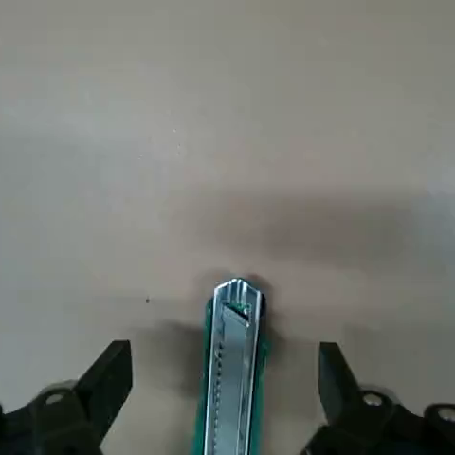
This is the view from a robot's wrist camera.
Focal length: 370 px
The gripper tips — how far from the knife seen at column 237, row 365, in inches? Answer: 0.5
